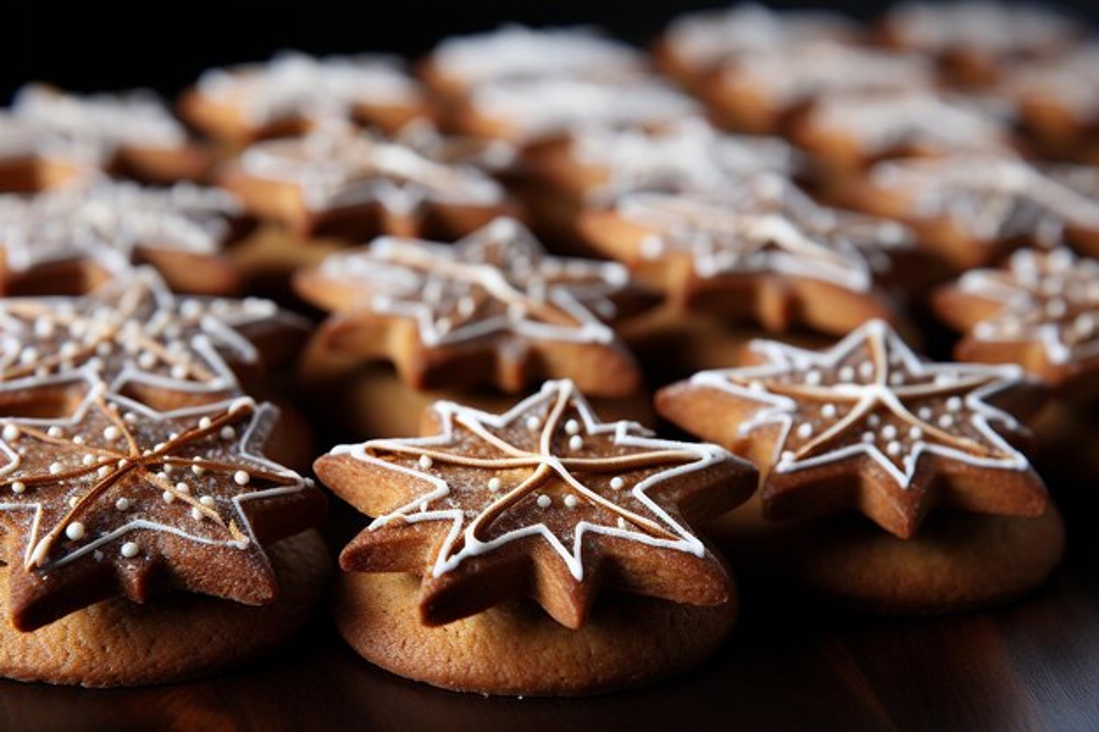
So how long's the round cookie seen at (527, 641) (m)?
Answer:
0.057
What is the length of the star-shaped cookie seen at (538, 508) at its widest or tallest, whichever is longer (m)?
Answer:
0.064
Find the distance between the star-shaped cookie seen at (538, 508) and the camera. Report lengths in m.
Answer:
0.310
